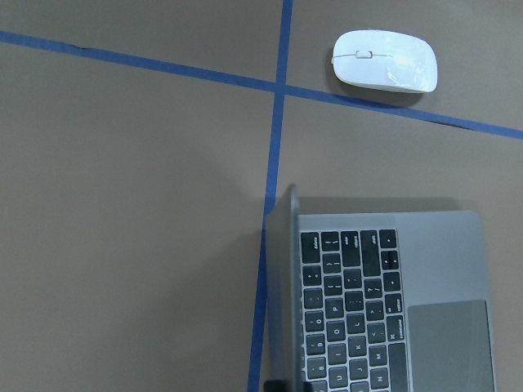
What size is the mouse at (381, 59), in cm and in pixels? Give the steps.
Physical span ~ 10.7 cm
Edge pixels: (333, 52), (436, 68)
Apparent span = sqrt((436 - 333)**2 + (68 - 52)**2) = 104 px
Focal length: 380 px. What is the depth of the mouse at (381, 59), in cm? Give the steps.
Depth = focal length * physical span / apparent span = 380 * 10.7 / 104 = 39.1 cm
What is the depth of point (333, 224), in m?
0.334
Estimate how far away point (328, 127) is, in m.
0.369
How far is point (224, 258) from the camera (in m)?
0.327
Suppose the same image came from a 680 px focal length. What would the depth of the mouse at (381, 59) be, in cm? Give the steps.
Depth = focal length * physical span / apparent span = 680 * 10.7 / 104 = 70.0 cm
